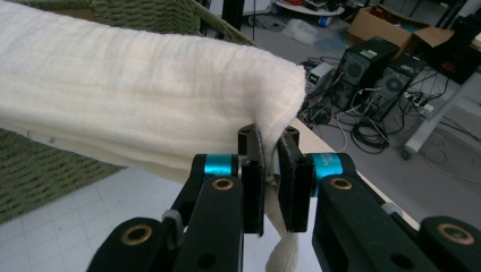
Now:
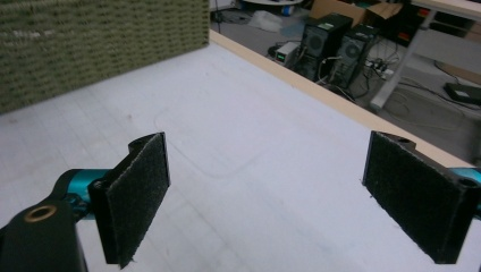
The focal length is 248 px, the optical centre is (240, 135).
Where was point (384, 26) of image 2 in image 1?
[427, 52]
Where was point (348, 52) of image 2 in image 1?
[389, 85]
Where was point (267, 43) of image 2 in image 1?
[299, 57]
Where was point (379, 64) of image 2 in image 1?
[419, 96]
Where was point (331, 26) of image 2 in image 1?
[375, 54]
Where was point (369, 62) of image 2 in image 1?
[408, 94]
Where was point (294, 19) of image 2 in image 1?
[330, 32]
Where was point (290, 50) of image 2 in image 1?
[325, 72]
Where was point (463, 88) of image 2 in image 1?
out of view
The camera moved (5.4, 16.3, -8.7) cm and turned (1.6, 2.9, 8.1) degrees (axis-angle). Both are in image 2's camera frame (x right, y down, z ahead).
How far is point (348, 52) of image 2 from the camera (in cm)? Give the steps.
In image 1: (389, 85)
Lens distortion: small
Corrected for the turn = (389, 85) rotated by (-1.6, -2.9, -8.1) degrees = (364, 75)
Shift in y = 75 − 52 = 23 px
Pixels from centre = 75 − 135 = -60 px
Depth = (focal length × move down − pixels from centre × move ahead) / shift = (248 × 16.3 − (-60) × (-8.7)) / 23 = (4042.4 − 522) / 23 = 3520.4 / 23 = 153.1 cm
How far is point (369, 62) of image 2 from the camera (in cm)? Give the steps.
In image 1: (408, 94)
Lens distortion: small
Corrected for the turn = (408, 94) rotated by (-1.6, -2.9, -8.1) degrees = (383, 81)
Shift in y = 81 − 62 = 19 px
Pixels from centre = 81 − 135 = -54 px
Depth = (focal length × move down − pixels from centre × move ahead) / shift = (248 × 16.3 − (-54) × (-8.7)) / 19 = (4042.4 − 469.8) / 19 = 3572.6 / 19 = 188.0 cm
